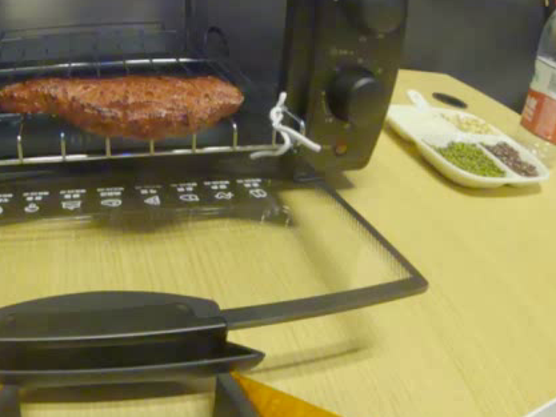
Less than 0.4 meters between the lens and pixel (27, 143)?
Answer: yes
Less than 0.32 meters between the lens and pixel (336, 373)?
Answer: yes
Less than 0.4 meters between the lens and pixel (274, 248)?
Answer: yes
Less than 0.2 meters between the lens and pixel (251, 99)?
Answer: no
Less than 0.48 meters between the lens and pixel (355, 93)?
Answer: yes
